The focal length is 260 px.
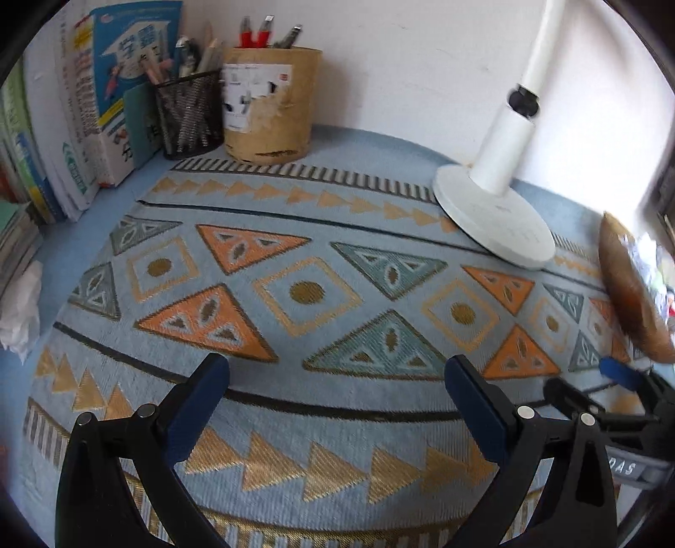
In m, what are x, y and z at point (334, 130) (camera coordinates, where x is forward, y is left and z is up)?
(0.282, 0.000, 0.187)

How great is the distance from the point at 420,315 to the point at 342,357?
5.5cm

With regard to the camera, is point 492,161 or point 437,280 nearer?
point 437,280

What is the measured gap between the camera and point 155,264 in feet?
0.464

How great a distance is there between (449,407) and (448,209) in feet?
0.546

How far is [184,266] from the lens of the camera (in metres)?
0.145

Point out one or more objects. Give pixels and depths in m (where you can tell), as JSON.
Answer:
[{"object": "patterned blue mat", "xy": [304, 291], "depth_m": 0.147}, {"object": "crumpled white tissue", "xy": [19, 312]}, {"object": "black mesh pen holder", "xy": [190, 114]}, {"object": "cardboard pen pot", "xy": [270, 106], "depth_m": 0.183}]

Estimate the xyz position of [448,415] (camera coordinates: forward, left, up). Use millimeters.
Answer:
(110, -58, -68)

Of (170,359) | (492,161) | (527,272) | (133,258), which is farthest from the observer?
(492,161)

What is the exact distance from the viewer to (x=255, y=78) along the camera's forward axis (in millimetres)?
160

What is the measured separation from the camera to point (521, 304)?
0.165 metres

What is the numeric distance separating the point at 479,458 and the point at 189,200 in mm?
268

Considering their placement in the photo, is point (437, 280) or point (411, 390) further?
point (437, 280)

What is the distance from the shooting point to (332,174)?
9.19 inches

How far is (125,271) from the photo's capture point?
13.4cm

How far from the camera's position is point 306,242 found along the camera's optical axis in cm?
17.1

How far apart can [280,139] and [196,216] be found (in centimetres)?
10.7

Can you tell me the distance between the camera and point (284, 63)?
0.154 meters
